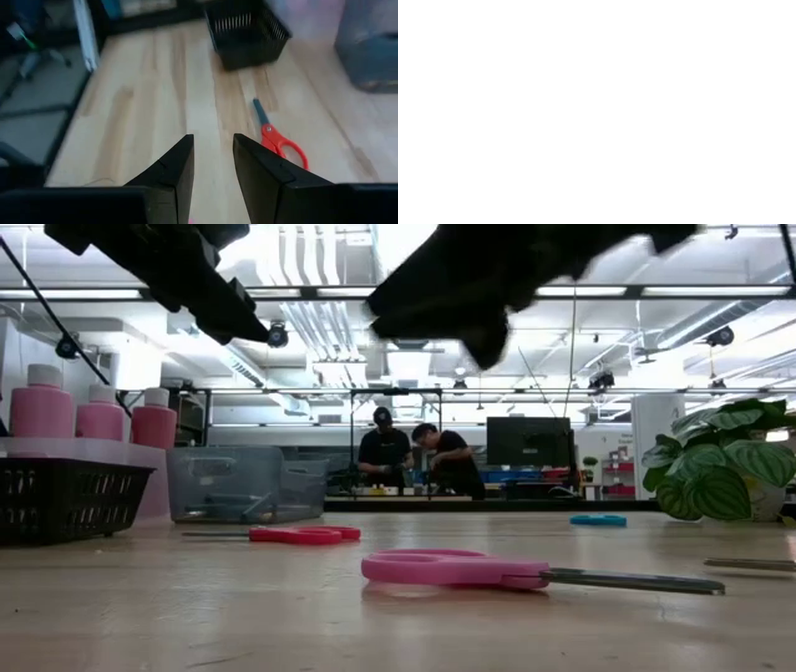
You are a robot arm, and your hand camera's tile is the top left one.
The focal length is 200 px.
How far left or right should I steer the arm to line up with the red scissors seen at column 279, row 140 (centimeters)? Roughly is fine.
Right 9cm.
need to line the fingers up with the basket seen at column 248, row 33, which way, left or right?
Right.
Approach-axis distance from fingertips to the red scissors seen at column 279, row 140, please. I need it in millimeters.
120mm.
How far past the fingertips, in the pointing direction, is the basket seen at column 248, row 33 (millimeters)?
333mm.
